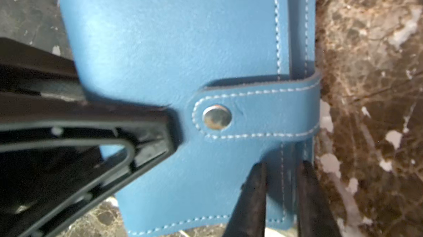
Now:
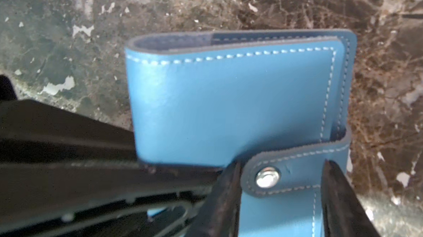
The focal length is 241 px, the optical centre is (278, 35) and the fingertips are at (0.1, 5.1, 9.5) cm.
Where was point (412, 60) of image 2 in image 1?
out of view
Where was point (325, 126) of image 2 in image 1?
[281, 59]
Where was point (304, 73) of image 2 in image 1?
out of view
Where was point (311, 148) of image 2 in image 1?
[266, 86]
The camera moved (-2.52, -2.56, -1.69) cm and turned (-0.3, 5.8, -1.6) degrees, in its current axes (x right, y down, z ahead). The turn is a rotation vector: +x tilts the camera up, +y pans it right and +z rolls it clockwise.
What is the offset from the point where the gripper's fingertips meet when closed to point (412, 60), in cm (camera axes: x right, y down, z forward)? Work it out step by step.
Match in image 1: out of view, so can't triangulate
Depth by eye: about 11.1 cm
Right of the camera = (x - centre x) * depth / focal length = (412 - 278) * 11.1 / 241 = 6.2 cm
Down from the camera = (y - centre y) * depth / focal length = (60 - 35) * 11.1 / 241 = 1.2 cm
From the fingertips = (right, down, depth) - fingertips = (6.2, 1.2, 11.1) - (0.1, 5.1, 9.5) = (6.1, -3.9, 1.6) cm
Would closing now pinch that exact spot? no
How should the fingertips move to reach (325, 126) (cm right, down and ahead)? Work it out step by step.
Match in image 1: (281, 59)
Lens distortion: small
With the camera's turn undone = (281, 59) rotated by (0.3, -5.8, 1.6) degrees = (256, 58)
Parallax in x = 256 - 325 = -69 px
Pixels from centre = 256 - 278 = -22 px
Depth = (focal length * move right - pixels from centre * move ahead) / parallax = (241 * (-2.52) - (-22) * (-1.69)) / (-69) = (-607.32 - 37.18) / (-69) = -644.5 / (-69) = 9.3 cm
Right of the camera: about 1.8 cm
Down from the camera: about 3.3 cm
From the fingertips = (right, down, depth) - fingertips = (1.8, 3.3, 9.3) - (0.1, 5.1, 9.5) = (1.7, -1.8, -0.2) cm
Would closing now pinch that exact spot? maybe
